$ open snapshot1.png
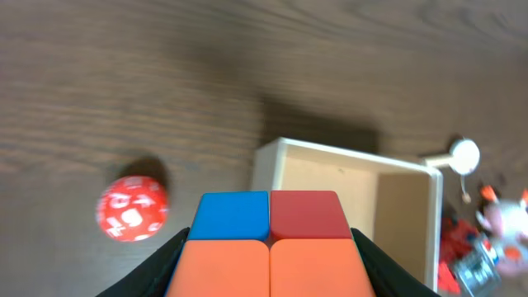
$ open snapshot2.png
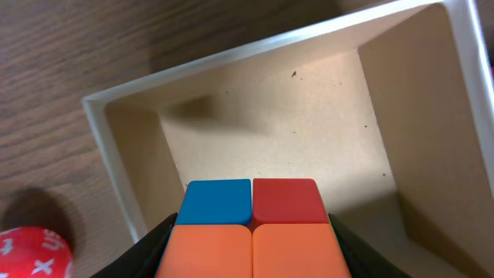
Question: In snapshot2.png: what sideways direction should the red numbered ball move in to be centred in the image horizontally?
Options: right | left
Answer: right

